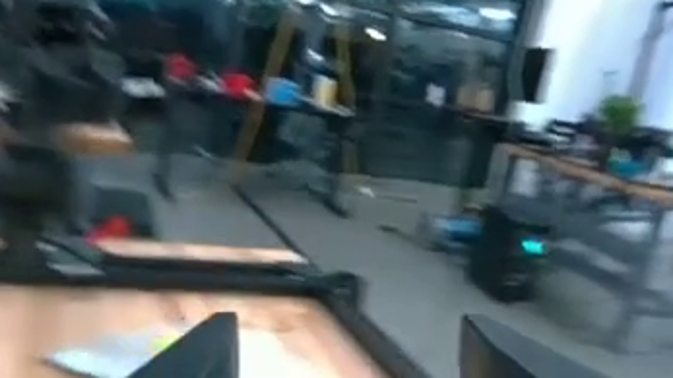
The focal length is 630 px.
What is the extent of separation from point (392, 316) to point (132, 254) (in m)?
2.609

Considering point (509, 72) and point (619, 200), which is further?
point (509, 72)

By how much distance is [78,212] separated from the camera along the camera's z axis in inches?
28.74

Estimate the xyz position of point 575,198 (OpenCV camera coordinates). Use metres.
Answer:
(1.528, 0.068, 4.136)

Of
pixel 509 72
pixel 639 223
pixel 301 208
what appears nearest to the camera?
pixel 639 223

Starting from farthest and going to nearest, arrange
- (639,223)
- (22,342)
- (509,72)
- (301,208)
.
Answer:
1. (509,72)
2. (301,208)
3. (639,223)
4. (22,342)

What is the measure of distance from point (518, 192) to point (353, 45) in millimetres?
2079

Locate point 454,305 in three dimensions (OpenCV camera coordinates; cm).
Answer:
(68.2, 67.8, 366.2)

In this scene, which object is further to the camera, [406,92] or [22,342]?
[406,92]

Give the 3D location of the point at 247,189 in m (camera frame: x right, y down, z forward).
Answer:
(-0.745, 0.004, 5.223)

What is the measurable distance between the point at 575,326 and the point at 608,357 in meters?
0.363

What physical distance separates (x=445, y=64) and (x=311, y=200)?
1767 millimetres

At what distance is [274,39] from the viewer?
5347mm

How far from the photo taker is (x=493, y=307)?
12.284 ft

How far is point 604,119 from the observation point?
13.077 feet

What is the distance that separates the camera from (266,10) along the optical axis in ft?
17.587

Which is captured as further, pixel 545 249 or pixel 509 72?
pixel 509 72

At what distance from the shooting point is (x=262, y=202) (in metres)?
4.972

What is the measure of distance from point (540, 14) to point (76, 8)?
215.17 inches

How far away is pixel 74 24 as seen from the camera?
51.3cm

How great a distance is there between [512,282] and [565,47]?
2.446 metres

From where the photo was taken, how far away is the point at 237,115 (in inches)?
199.47

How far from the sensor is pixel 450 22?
5738 millimetres
